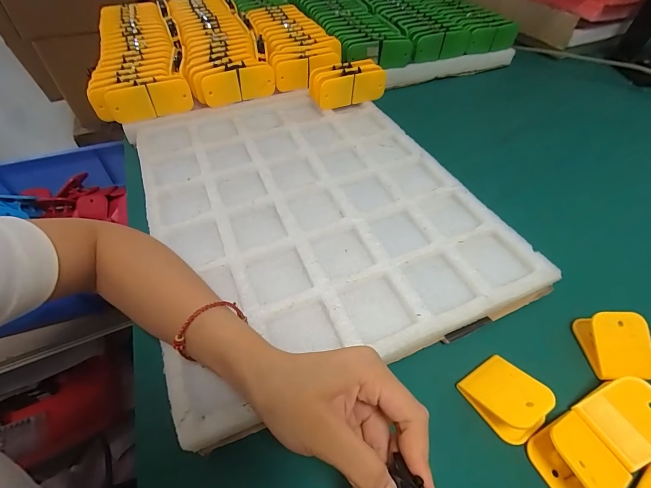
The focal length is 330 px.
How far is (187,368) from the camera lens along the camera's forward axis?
263 mm

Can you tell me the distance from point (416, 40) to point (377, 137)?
0.264 meters

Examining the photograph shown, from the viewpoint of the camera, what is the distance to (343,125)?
49.1 cm

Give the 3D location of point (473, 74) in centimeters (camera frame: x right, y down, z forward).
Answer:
(29.3, -34.0, 65.6)

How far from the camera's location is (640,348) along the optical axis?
29.3 centimetres

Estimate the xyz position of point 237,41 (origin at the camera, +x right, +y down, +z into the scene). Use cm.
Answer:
(-15.6, -35.8, 56.8)

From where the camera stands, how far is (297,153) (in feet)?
1.457

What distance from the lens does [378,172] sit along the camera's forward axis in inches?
16.53

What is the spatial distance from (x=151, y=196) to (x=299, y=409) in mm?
314

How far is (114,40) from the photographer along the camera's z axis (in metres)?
0.564

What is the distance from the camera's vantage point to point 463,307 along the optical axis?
0.297 metres

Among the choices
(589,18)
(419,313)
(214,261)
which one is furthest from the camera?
(589,18)

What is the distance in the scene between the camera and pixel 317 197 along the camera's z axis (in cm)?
38.7

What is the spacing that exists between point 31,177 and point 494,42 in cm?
86.6

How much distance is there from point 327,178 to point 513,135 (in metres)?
0.326

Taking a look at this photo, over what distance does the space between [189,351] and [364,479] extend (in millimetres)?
147

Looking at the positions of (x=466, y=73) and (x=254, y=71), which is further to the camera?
(x=466, y=73)

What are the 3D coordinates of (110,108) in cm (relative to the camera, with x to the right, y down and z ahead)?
(-29.9, -18.8, 44.6)

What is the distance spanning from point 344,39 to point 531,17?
0.448 metres

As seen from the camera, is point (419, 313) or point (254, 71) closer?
point (419, 313)

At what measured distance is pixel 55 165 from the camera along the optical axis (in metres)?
0.522

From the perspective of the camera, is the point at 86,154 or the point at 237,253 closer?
the point at 237,253

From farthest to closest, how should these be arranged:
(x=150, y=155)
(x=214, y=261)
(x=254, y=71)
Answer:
(x=254, y=71) → (x=150, y=155) → (x=214, y=261)
